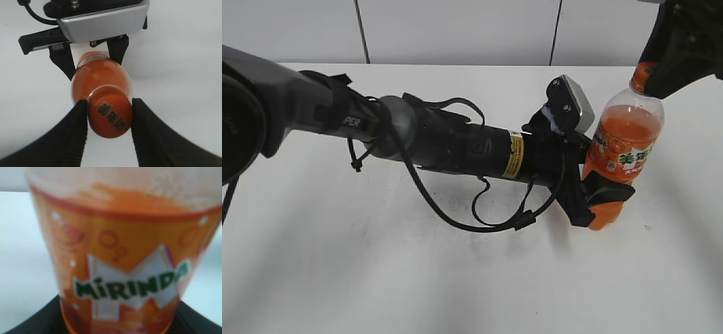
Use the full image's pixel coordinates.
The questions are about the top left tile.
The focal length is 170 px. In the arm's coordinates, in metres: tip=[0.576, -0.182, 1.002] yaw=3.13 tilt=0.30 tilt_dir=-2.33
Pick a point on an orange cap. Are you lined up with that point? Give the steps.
Orange cap: pixel (110, 117)
Spot straight below the gripper: (110, 112)
Offset right in the image ~ -0.003 m
Offset up in the image ~ 0.002 m
Image right, in the arm's axes = (cos(yaw), sin(yaw)) = (cos(3.13), sin(3.13)) = (-1.000, 0.012)
Image up, in the arm's axes = (-sin(yaw), cos(yaw)) = (-0.012, -1.000)
Move = offset right * image right + offset up * image up = -0.003 * (-1.000, 0.012) + 0.002 * (-0.012, -1.000) = (0.003, -0.002) m
New position = tip + move = (0.576, -0.182) + (0.003, -0.002) = (0.579, -0.184) m
Length of the move = sqrt(0.003**2 + (-0.002)**2) = 0.004 m
Lined up (within 0.02 m)? 0.004 < 0.02, so yes
